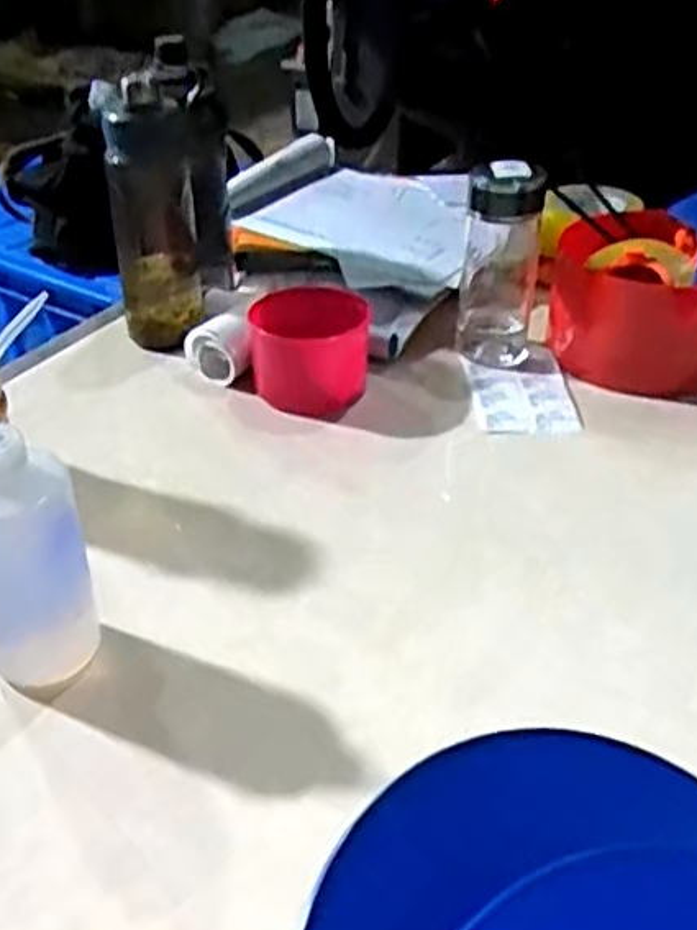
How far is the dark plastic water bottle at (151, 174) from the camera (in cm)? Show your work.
Edge pixels: (155, 49), (201, 321)
Actual span: about 26.2 cm
Apparent span = sqrt((201 - 155)^2 + (321 - 49)^2) = 276 px
Focal length: about 930 px
Distance = focal length * actual span / apparent span = 930 * 26.2 / 276 = 88.3 cm
